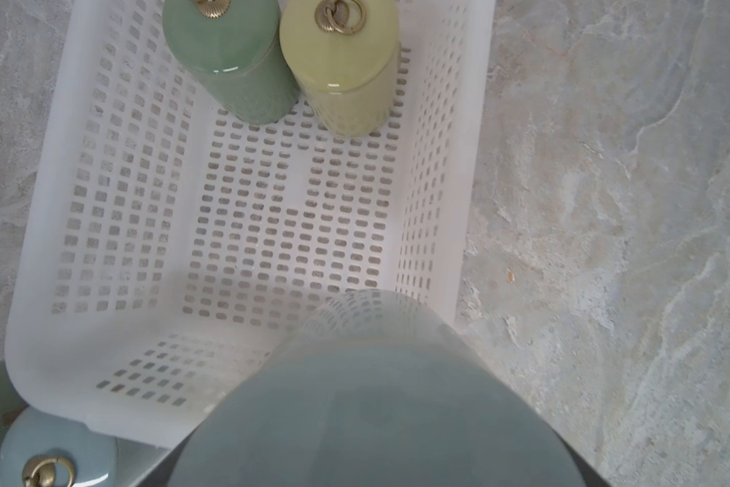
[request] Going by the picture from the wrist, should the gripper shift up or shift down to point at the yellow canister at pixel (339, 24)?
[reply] Up from the camera's view.
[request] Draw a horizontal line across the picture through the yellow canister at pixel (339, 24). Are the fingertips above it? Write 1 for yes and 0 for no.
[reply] 0.
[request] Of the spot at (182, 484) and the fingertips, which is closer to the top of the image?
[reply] The fingertips are closer to the top edge than the spot at (182, 484).
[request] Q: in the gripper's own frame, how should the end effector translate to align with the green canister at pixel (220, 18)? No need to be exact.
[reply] Shift 10 centimetres left and 11 centimetres up.
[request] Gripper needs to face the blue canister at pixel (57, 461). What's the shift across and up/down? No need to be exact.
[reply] You'd go 20 centimetres left and 13 centimetres down.
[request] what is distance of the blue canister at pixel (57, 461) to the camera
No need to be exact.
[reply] Roughly 21 centimetres.
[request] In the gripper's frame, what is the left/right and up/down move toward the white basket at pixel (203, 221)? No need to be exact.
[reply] Shift 16 centimetres left and 5 centimetres down.
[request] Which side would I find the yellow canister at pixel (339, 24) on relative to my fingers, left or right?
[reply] Confirmed: left.
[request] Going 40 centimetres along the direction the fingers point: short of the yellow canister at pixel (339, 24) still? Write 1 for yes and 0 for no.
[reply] 0
